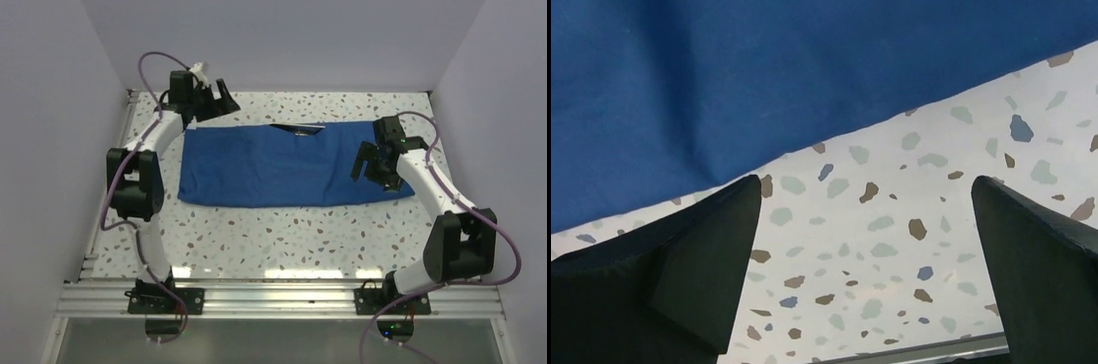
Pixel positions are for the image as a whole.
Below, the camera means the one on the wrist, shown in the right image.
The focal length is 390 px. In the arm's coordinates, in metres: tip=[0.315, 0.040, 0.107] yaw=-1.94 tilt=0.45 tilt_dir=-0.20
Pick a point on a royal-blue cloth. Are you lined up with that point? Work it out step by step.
Royal-blue cloth: at (842, 13)
Spot straight below the gripper: (879, 103)
Offset right in the image ~ -0.021 m
Offset up in the image ~ 0.051 m
Image right, in the arm's axes = (cos(yaw), sin(yaw)) = (cos(-1.94), sin(-1.94)) = (-0.361, -0.933)
Image up, in the arm's axes = (-sin(yaw), cos(yaw)) = (0.933, -0.361)
Move = offset right * image right + offset up * image up = -0.021 * (-0.361, -0.933) + 0.051 * (0.933, -0.361) = (0.055, 0.001) m
Goal = tip + move = (0.315, 0.040) + (0.055, 0.001) = (0.370, 0.041) m
Distance to move = sqrt(0.055**2 + 0.001**2) = 0.055 m
Lined up (within 0.02 m)? 0.055 >= 0.02, so no
